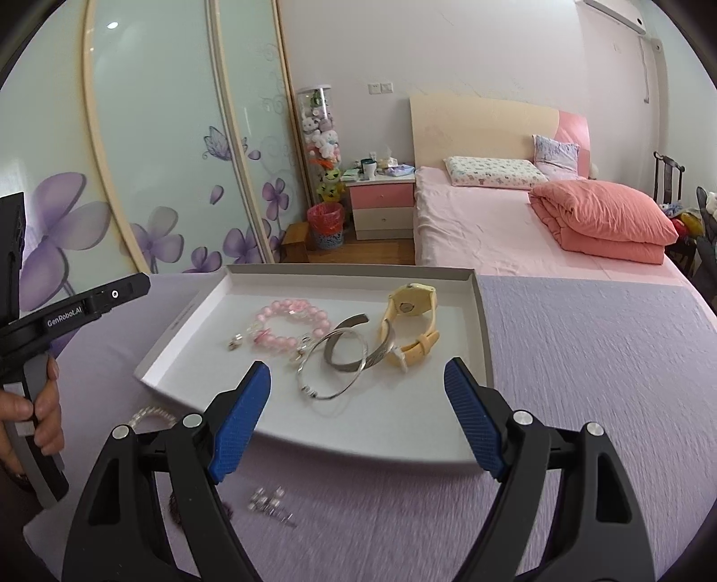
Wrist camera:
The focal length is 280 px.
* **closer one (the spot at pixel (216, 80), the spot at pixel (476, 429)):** the spot at pixel (476, 429)
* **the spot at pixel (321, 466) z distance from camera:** 16.9 cm
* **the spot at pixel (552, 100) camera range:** 132.5 cm
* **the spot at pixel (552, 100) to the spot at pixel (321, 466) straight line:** 248.0 cm
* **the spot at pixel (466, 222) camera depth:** 112.4 cm
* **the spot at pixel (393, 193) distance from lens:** 176.1 cm
